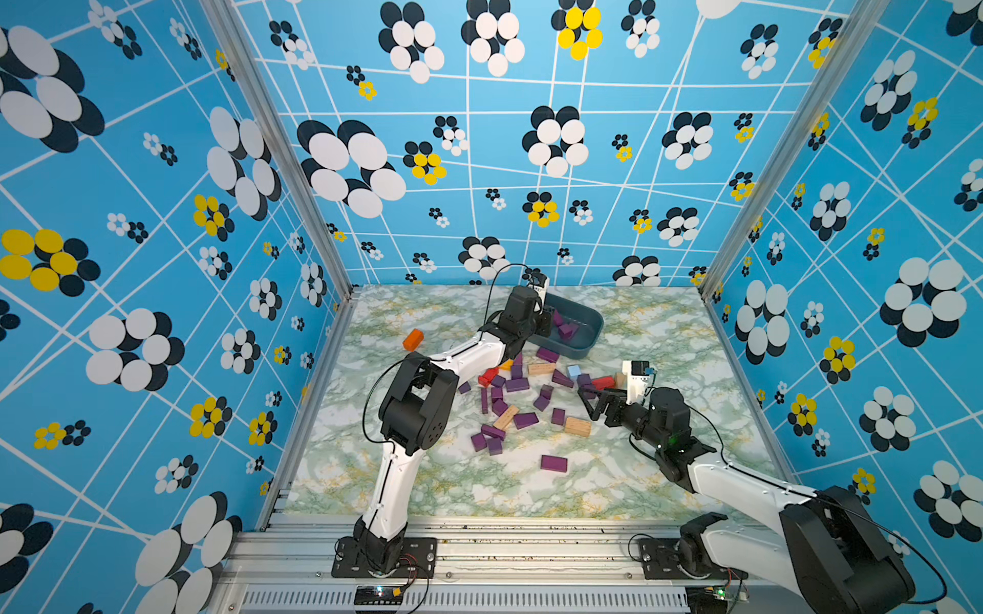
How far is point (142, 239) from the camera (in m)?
0.57
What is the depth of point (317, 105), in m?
0.84
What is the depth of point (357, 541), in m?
0.66
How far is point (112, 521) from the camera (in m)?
0.53
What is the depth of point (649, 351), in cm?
107.2
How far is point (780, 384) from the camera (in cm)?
94.4
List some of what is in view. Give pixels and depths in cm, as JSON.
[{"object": "dark teal storage bin", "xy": [590, 321], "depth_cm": 110.3}, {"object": "natural wood large brick", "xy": [573, 425], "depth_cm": 90.5}, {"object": "purple long brick", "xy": [522, 420], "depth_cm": 93.7}, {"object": "lone purple brick", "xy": [558, 463], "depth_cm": 86.6}, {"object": "natural wood printed brick", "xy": [535, 369], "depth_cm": 102.5}, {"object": "natural wood slanted brick", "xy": [501, 424], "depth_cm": 92.6}]
